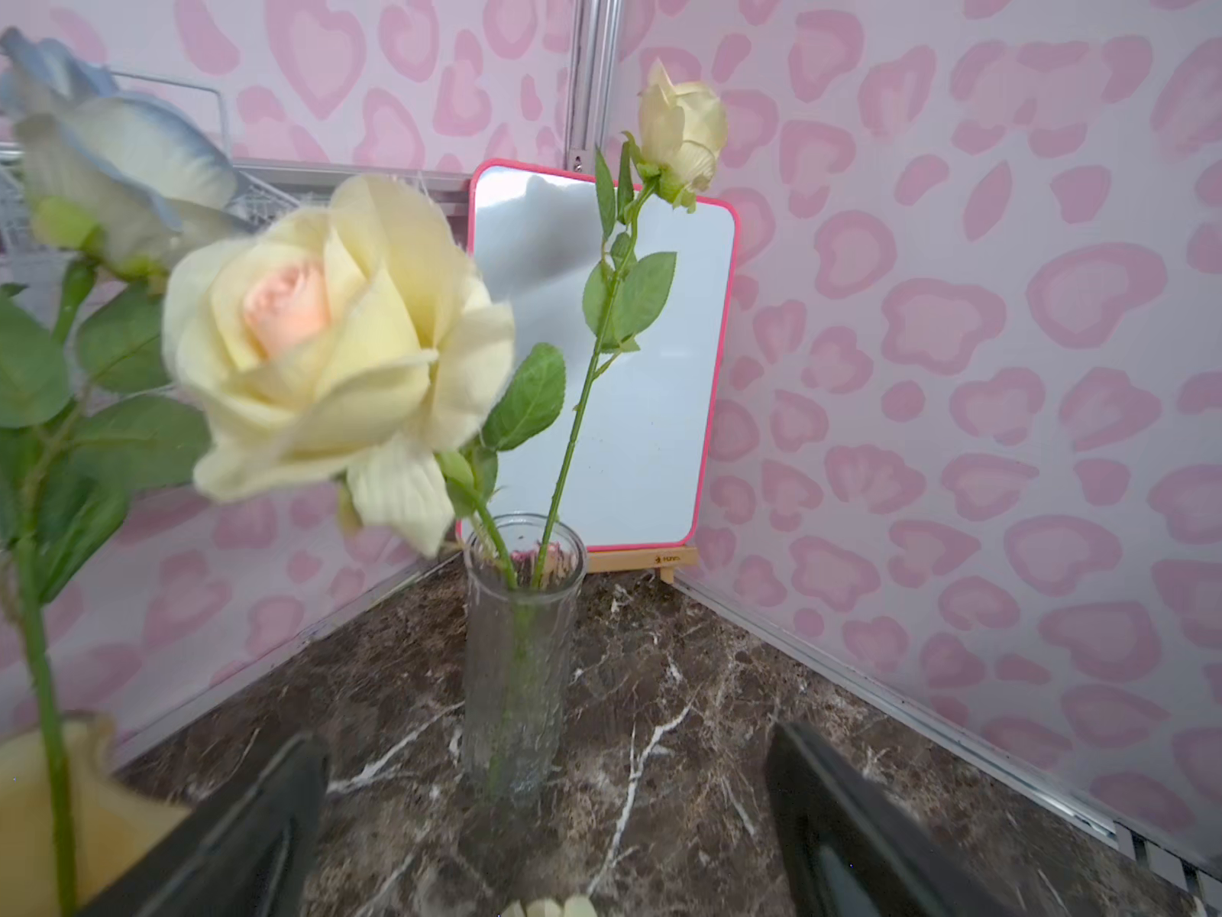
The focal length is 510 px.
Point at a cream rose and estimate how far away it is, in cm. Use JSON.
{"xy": [682, 112], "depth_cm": 31.8}
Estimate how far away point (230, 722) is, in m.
0.419
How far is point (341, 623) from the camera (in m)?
0.512
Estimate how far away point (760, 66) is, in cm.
47.7
